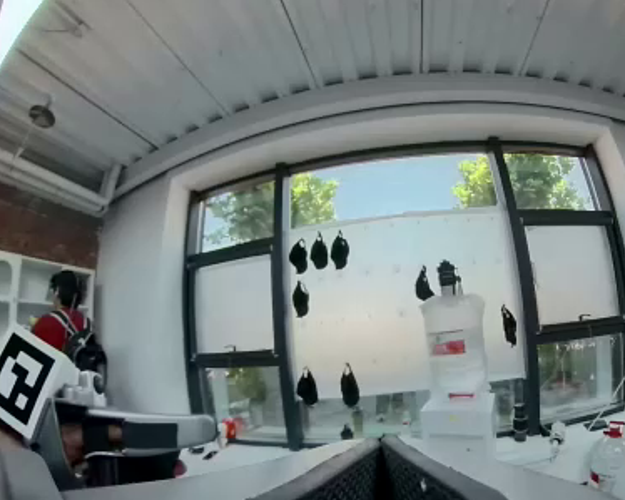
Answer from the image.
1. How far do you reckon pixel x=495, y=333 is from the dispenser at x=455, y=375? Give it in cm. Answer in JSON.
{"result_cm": 77.8}
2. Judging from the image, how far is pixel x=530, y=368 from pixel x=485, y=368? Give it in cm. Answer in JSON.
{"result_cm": 73.0}
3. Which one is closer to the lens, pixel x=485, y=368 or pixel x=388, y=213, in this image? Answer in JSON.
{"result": "pixel x=485, y=368"}
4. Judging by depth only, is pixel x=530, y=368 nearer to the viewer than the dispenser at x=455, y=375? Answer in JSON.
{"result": false}
